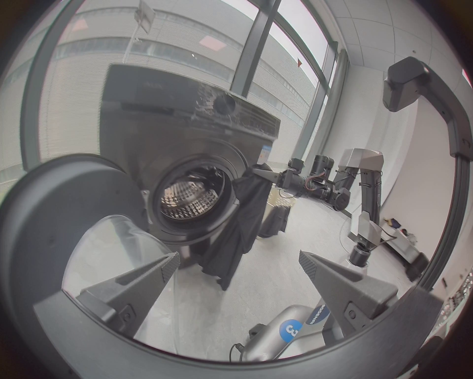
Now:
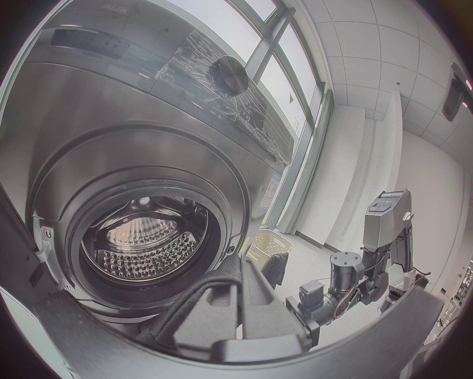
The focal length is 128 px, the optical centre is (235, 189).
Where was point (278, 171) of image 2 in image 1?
[267, 144]
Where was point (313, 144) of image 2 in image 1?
[327, 105]
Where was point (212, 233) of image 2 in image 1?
[226, 187]
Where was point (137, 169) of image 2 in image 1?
[189, 157]
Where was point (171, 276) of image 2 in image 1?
[204, 215]
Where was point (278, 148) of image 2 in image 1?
[263, 131]
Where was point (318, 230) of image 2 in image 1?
hidden
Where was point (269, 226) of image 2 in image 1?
hidden
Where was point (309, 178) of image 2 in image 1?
[322, 140]
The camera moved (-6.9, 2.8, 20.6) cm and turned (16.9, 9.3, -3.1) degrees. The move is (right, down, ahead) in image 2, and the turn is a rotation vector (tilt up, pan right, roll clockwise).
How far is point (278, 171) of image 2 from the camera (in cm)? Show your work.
Same point in image 1: (267, 144)
Lens distortion: small
Without the rotation = (267, 144) rotated by (-16.9, -9.3, 3.1) degrees = (246, 185)
Parallax in x = 246 − 278 = -32 px
Pixels from centre = 246 − 235 = 11 px
Depth = (focal length × move right − pixels from centre × move ahead) / parallax = (128 × (-6.9) − 11 × 20.6) / (-32) = (-883.2 − 226.6) / (-32) = -1109.8 / (-32) = 34.7 cm
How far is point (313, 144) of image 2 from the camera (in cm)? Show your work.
Same point in image 1: (327, 105)
Lens distortion: too large to triangulate
Depth by eye ≈ 183.0 cm
